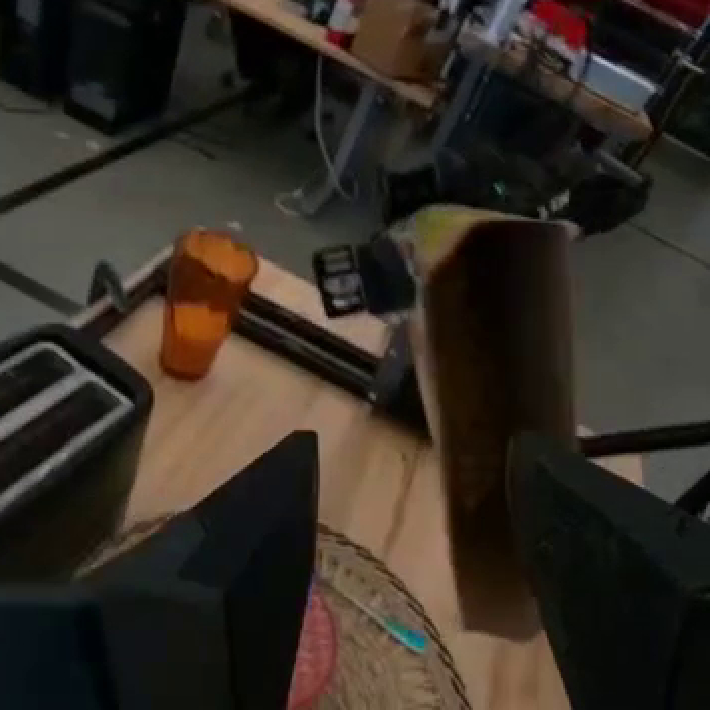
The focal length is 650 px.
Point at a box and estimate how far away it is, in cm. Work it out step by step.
Location: (397, 17)
Edge pixels: (358, 24), (446, 51)
Size in the image = √((446 − 358)² + (51 − 24)²) = 92 px
Actual size ≈ 37.6 cm
Distance = focal length × actual size ÷ size in the image = 650 × 37.6 ÷ 92 = 265.7 cm
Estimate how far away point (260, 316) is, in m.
0.879
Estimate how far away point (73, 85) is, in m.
2.865
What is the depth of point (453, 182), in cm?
58.7
